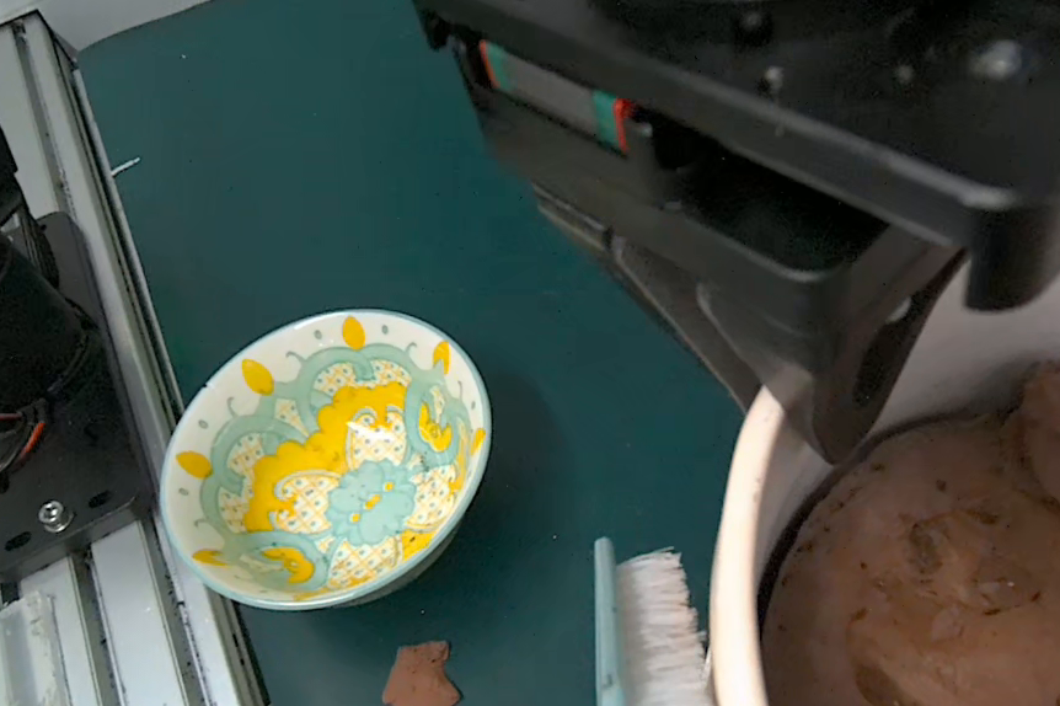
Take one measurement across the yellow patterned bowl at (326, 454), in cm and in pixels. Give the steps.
Actual span ≈ 11.8 cm
Edges: (196, 395), (455, 525)
Span in the image = √((455 − 196)² + (525 − 395)²) = 290 px
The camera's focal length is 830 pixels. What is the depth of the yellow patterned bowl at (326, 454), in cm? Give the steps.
Distance = focal length × actual span / span in the image = 830 × 11.8 / 290 = 33.8 cm
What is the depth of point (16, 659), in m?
0.34
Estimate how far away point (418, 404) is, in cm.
36.2
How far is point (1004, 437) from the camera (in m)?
0.22
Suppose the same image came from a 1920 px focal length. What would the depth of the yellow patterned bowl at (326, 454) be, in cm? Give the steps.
Distance = focal length × actual span / span in the image = 1920 × 11.8 / 290 = 78.1 cm
